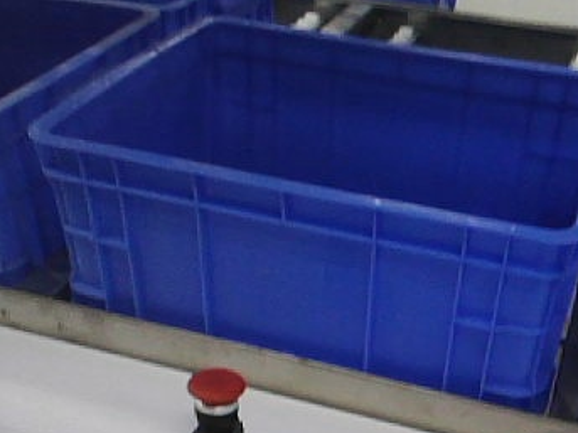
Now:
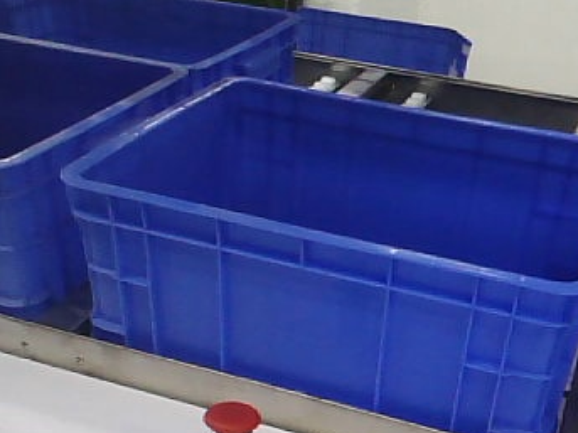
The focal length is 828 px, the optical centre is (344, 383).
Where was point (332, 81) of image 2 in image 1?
[316, 18]
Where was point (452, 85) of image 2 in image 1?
[441, 18]
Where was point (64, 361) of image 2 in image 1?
[46, 328]
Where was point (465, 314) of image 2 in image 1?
[454, 267]
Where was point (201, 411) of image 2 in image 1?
[186, 379]
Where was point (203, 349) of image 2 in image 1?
[186, 312]
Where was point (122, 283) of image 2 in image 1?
[99, 245]
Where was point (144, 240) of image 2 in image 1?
[118, 198]
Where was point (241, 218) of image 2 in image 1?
[218, 175]
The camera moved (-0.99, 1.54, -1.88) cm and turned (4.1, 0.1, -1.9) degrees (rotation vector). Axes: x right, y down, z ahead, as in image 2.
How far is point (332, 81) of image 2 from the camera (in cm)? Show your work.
Same point in image 1: (316, 18)
Lens distortion: small
Without the rotation = (316, 18) rotated by (-4.1, -0.1, 1.9) degrees = (326, 86)
Shift in x = 326 − 332 = -6 px, too small to triangulate
Estimated depth ≈ 137.6 cm
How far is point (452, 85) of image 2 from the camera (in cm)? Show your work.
Same point in image 1: (441, 18)
Lens distortion: small
Without the rotation = (441, 18) rotated by (-4.1, -0.1, 1.9) degrees = (448, 90)
Shift in y = 90 − 85 = 5 px, too small to triangulate
Estimated depth ≈ 148.0 cm
